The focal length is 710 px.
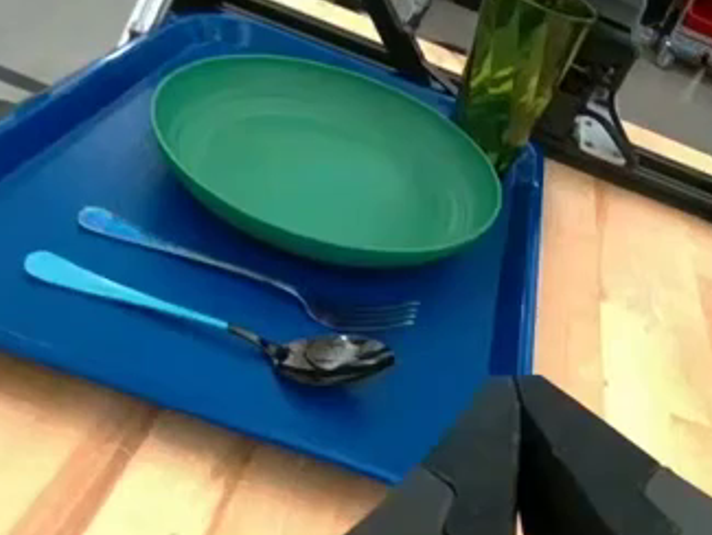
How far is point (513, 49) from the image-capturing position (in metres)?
0.523

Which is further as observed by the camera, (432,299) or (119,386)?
(432,299)

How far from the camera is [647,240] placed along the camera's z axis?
0.597m

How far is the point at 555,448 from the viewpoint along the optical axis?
7.6 cm

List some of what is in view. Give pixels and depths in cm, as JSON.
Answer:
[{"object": "olive-green cup", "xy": [522, 62], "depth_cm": 52.6}]

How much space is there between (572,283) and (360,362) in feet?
0.742

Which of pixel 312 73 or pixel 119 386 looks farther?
pixel 312 73

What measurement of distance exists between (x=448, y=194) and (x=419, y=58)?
0.207 metres

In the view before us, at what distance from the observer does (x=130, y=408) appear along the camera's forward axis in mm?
342

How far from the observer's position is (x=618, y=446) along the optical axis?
0.247ft

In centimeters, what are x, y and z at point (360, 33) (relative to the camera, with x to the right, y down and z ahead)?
(0.7, -24.9, 76.6)

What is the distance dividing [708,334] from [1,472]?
18.25 inches

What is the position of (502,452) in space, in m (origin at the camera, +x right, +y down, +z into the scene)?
(0.016, 0.020, 0.076)

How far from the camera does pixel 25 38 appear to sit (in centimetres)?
247.2

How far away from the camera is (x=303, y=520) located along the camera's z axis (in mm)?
316

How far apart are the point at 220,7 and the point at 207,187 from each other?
0.348m

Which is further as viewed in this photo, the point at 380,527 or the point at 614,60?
the point at 614,60

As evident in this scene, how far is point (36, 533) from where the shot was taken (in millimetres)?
286
